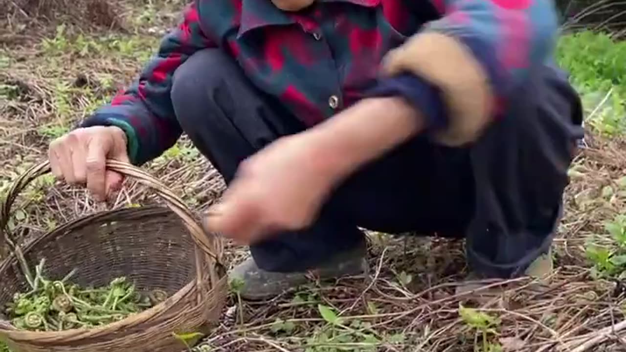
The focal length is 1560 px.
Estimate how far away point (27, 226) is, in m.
2.818
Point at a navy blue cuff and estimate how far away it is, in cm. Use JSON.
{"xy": [415, 97], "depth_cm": 173.2}
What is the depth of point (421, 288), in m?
2.442
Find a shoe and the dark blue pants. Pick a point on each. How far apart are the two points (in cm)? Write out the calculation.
Shoe: pixel (287, 280), depth: about 248.1 cm
Dark blue pants: pixel (403, 178), depth: about 238.5 cm
Offset in the image plane: about 24.2 cm
Depth offset = 248.1 - 238.5 = 9.6 cm
Total distance = sqrt(offset in the image plane^2 + depth offset^2) = sqrt(24.2^2 + 9.6^2) = 26.0 cm
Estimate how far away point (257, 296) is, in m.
2.473
